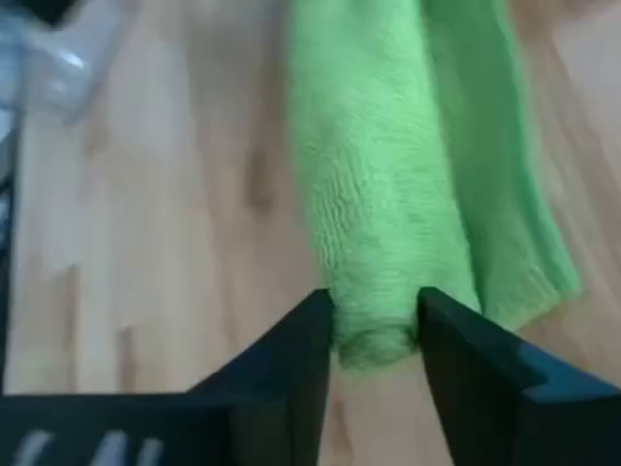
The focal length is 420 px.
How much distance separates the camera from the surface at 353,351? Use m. Maybe 0.098 metres.
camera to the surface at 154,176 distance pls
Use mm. I'd estimate 248 millimetres.
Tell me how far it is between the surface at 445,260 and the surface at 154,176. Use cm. roughly 19.2 centimetres
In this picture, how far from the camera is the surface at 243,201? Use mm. 198 millimetres or so.
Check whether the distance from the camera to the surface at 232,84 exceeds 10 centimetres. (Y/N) Y
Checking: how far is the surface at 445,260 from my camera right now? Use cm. Roughly 10.9 centimetres.
